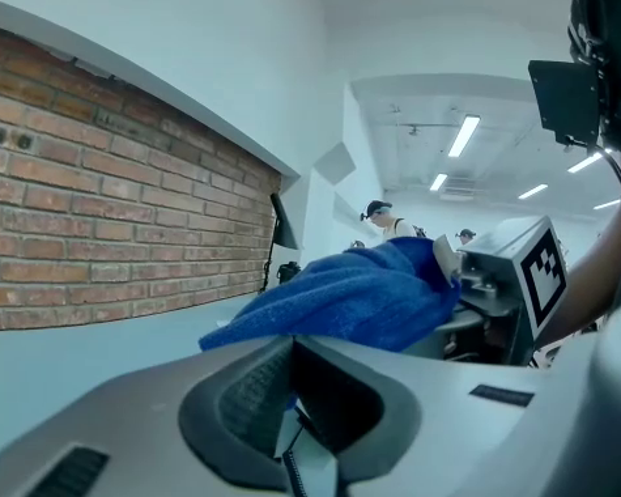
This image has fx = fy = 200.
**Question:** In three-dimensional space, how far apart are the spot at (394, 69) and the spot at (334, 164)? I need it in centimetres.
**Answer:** My estimate is 79.9 cm.

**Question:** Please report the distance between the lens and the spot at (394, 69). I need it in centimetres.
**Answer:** Depth: 96.6 cm.

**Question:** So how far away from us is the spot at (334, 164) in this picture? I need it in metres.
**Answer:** The camera is 1.132 m from the spot at (334, 164).

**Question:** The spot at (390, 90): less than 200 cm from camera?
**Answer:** Yes

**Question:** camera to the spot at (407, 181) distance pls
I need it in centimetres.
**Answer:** About 552.7 cm from the camera.

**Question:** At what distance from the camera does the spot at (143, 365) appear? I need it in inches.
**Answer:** I'd estimate 12.2 in.

